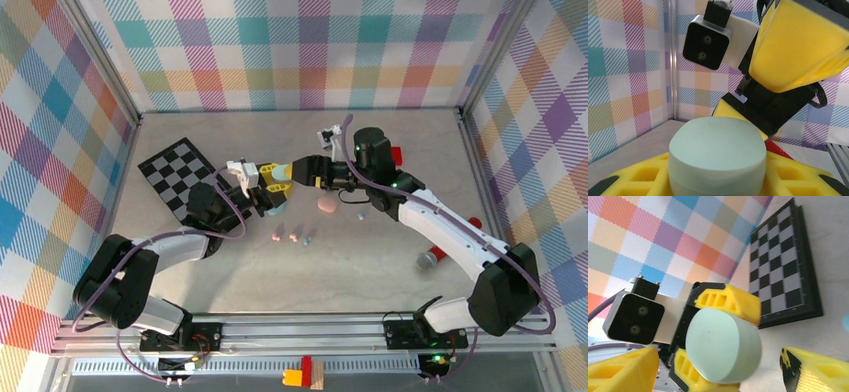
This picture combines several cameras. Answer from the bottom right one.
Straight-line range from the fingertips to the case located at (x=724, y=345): 0.9 centimeters.
